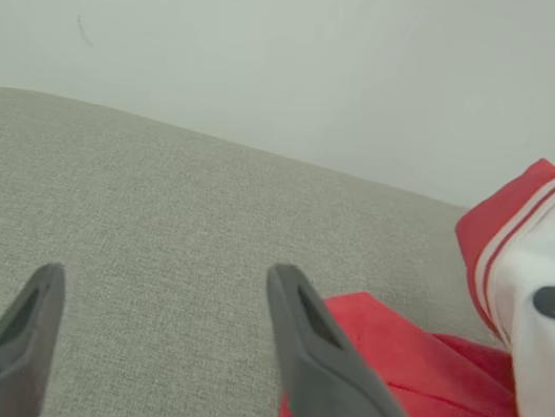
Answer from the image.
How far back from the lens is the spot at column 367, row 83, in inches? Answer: 24.0 in.
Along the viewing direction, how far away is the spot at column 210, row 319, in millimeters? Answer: 258 mm.
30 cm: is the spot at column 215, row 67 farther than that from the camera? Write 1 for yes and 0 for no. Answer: 1
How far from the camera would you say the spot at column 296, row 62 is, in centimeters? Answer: 59.7 cm.
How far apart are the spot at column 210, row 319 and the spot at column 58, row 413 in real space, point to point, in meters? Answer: 0.089 m.
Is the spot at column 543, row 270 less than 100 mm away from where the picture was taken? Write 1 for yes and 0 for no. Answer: 0
